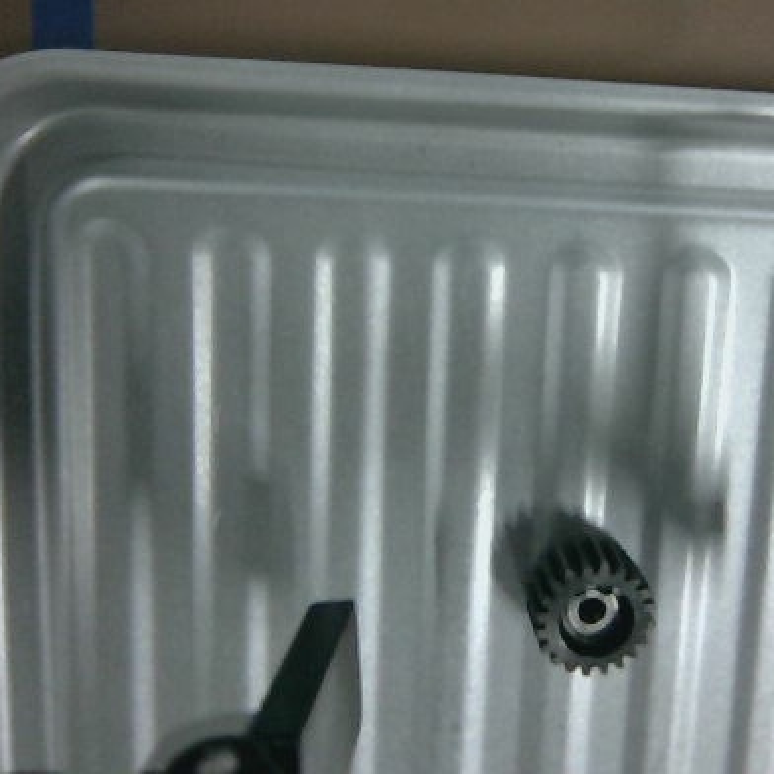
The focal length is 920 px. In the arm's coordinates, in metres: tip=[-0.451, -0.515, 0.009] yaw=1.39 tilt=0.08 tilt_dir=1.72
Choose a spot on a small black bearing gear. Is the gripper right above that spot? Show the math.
Small black bearing gear: at (589, 601)
Going straight down, the gripper lands at: (592, 630)
Offset right in the image ~ -0.001 m
Offset up in the image ~ 0.005 m
Image right, in the arm's axes = (cos(yaw), sin(yaw)) = (cos(1.39), sin(1.39)) = (0.180, 0.984)
Image up, in the arm's axes = (-sin(yaw), cos(yaw)) = (-0.984, 0.180)
Move = offset right * image right + offset up * image up = -0.001 * (0.180, 0.984) + 0.005 * (-0.984, 0.180) = (-0.005, 0.000) m
Target = tip + move = (-0.451, -0.515) + (-0.005, 0.000) = (-0.456, -0.515) m
Distance to move = sqrt((-0.005)**2 + 0.000**2) = 0.005 m
Lined up (within 0.02 m)? 0.005 < 0.02, so yes
